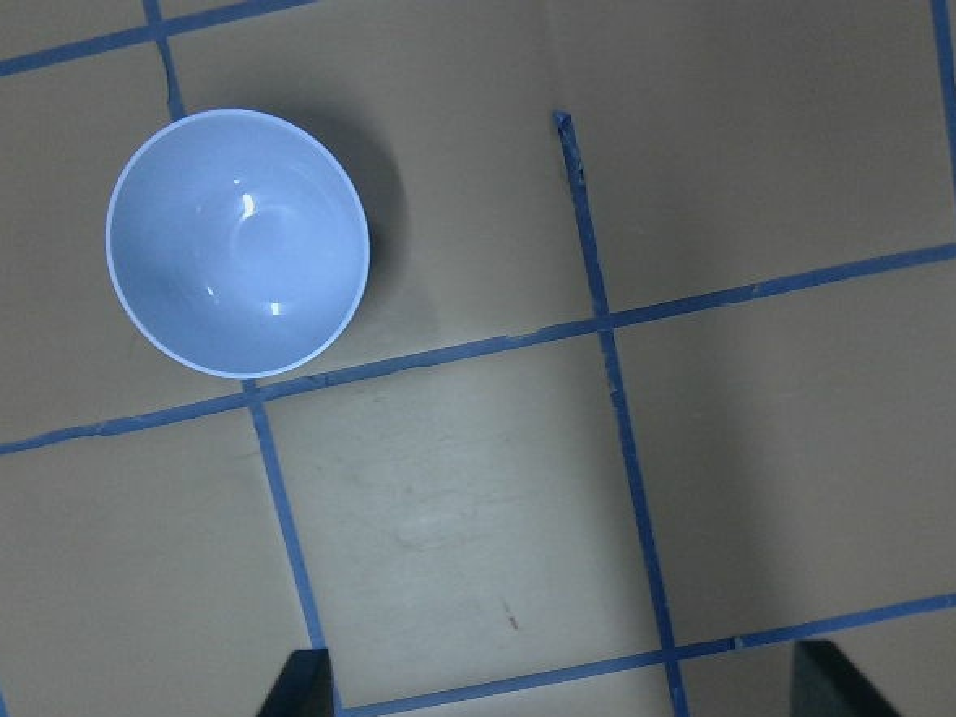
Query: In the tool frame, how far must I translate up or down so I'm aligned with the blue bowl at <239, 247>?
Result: 11.3 centimeters up
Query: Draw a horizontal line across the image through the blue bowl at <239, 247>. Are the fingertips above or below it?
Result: below
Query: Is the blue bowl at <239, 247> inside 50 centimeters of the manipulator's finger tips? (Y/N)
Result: Y
